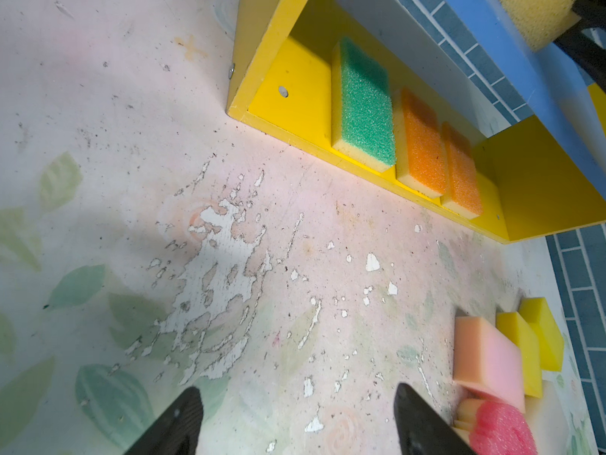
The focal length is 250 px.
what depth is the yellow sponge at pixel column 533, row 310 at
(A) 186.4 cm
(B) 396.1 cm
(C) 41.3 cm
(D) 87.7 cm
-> C
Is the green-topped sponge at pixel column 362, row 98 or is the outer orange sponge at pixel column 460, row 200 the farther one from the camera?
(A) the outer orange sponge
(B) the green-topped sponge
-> A
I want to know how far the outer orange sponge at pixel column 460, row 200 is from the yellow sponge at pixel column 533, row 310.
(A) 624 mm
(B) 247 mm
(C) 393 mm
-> B
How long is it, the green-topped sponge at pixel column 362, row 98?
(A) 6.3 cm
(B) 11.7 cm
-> B
